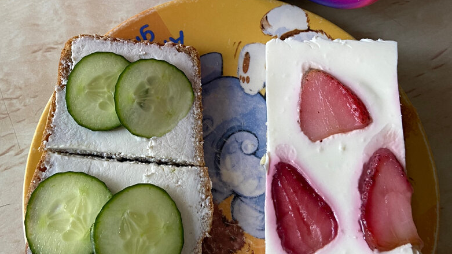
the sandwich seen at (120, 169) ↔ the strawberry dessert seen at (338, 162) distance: 97 mm
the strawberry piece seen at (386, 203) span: 44 mm
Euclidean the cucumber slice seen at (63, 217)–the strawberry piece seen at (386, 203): 141 mm
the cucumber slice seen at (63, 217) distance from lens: 376 mm
